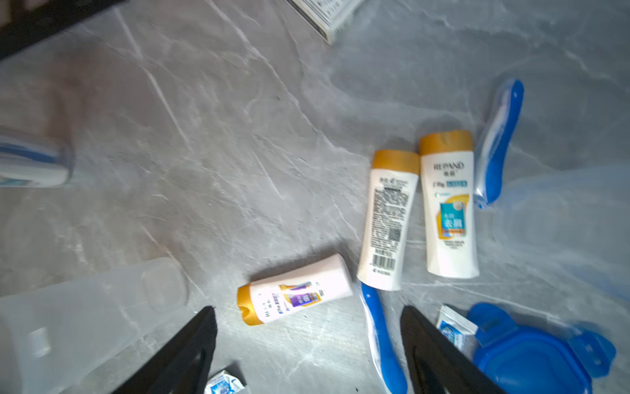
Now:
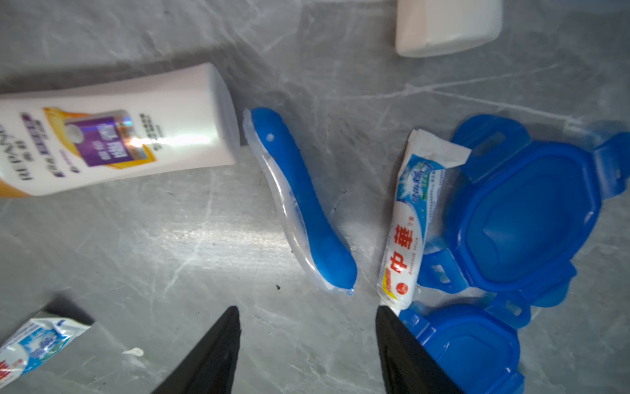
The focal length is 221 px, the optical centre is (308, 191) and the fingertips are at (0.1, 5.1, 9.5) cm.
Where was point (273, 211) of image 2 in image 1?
[358, 337]
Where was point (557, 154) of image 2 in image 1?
[539, 339]
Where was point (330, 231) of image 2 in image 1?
[393, 355]
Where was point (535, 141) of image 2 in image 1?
[523, 327]
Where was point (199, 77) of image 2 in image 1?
[336, 262]
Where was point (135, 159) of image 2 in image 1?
[312, 301]
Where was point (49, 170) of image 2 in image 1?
[277, 311]
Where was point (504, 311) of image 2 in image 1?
out of view
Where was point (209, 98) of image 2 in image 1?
[342, 272]
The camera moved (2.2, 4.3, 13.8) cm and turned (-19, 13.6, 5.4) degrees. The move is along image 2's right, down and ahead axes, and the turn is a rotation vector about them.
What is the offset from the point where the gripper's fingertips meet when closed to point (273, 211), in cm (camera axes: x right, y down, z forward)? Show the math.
Same point in image 1: (358, 337)
Lens distortion: small
With the camera's turn undone = (358, 337) rotated by (19, -13.6, -5.4) degrees = (309, 243)
Parallax in x = 309 - 273 = 36 px
Pixels from centre = 309 - 308 = 1 px
Depth = (focal length · move right - pixels from centre · move ahead) / parallax = (221 · 2.2 - 1 · 13.8) / 36 = (486.2 - 13.8) / 36 = 472.4 / 36 = 13.1 cm
Right of the camera = (x - centre x) · depth / focal length = (273 - 308) · 13.1 / 221 = -2.1 cm
Down from the camera = (y - centre y) · depth / focal length = (211 - 191) · 13.1 / 221 = 1.2 cm
From the fingertips = (right, down, depth) - fingertips = (-2.1, 1.2, 13.1) - (0.1, 5.1, 9.5) = (-2.2, -3.9, 3.6) cm
Between the fingers? no
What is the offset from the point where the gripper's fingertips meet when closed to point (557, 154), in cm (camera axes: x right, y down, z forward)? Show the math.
Same point in image 1: (539, 339)
Lens distortion: small
With the camera's turn undone = (539, 339) rotated by (19, -13.6, -5.4) degrees = (438, 221)
Parallax in x = 438 - 557 = -119 px
Pixels from centre = 438 - 308 = 130 px
Depth = (focal length · move right - pixels from centre · move ahead) / parallax = (221 · 2.2 - 130 · 13.8) / (-119) = (486.2 - 1794) / (-119) = -1307.8 / (-119) = 11.0 cm
Right of the camera = (x - centre x) · depth / focal length = (557 - 308) · 11.0 / 221 = 12.4 cm
Down from the camera = (y - centre y) · depth / focal length = (154 - 191) · 11.0 / 221 = -1.8 cm
From the fingertips = (right, down, depth) - fingertips = (12.4, -1.8, 11.0) - (0.1, 5.1, 9.5) = (12.3, -6.9, 1.5) cm
Between the fingers? no
